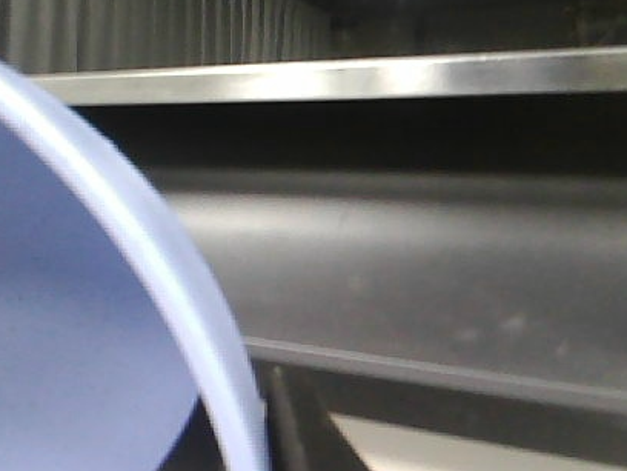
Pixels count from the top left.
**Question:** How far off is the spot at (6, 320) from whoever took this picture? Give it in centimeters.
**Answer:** 14 cm

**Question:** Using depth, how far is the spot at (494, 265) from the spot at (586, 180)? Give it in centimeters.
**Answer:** 5 cm

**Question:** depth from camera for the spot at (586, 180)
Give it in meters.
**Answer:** 0.30 m

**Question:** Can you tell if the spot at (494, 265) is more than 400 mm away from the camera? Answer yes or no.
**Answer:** no

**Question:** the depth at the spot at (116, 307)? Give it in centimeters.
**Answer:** 13 cm

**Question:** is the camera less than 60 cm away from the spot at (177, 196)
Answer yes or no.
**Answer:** yes

